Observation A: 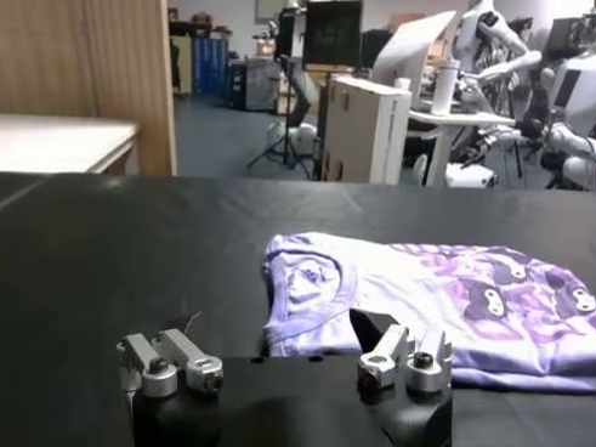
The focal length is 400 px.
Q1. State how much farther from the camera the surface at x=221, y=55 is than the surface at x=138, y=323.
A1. The surface at x=221, y=55 is farther by 6510 mm.

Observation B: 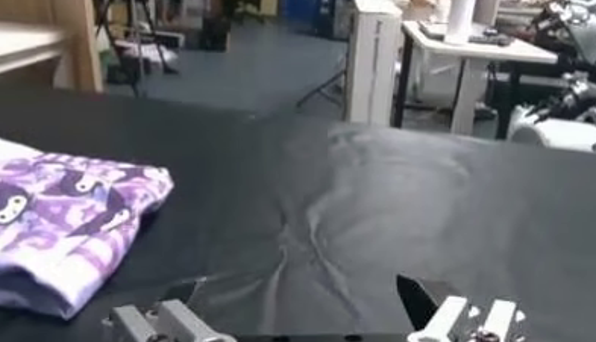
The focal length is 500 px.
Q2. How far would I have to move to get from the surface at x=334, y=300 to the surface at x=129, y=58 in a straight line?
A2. About 4101 mm apart.

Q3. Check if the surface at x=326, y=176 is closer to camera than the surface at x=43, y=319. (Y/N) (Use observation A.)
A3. N.

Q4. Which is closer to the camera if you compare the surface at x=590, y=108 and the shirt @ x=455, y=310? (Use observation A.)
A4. The closer one is the shirt @ x=455, y=310.

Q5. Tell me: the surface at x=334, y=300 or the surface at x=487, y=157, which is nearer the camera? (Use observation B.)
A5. The surface at x=334, y=300 is the nearer one.

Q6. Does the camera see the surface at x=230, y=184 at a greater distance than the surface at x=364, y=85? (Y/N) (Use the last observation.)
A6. N.

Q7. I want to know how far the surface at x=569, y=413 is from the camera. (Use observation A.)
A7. Estimated at 295 mm.

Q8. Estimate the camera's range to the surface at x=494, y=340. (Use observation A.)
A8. 325 mm, roughly.

